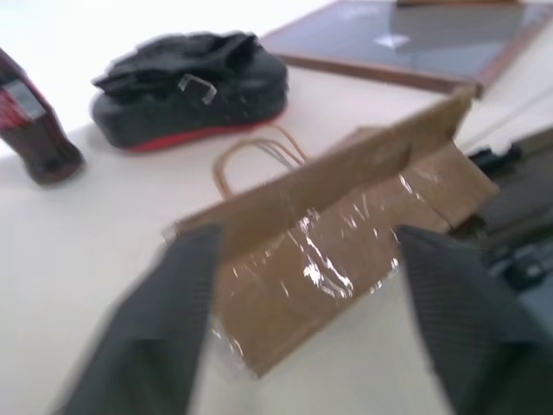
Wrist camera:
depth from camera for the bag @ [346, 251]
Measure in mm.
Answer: Its depth is about 208 mm.
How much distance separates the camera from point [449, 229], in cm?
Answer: 22.7 cm from the camera.
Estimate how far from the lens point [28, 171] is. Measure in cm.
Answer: Depth: 34.8 cm.
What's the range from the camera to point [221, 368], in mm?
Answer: Approximately 184 mm.
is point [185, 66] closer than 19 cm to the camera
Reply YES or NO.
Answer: NO
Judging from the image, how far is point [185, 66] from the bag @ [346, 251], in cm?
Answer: Somewhere around 25.1 cm.
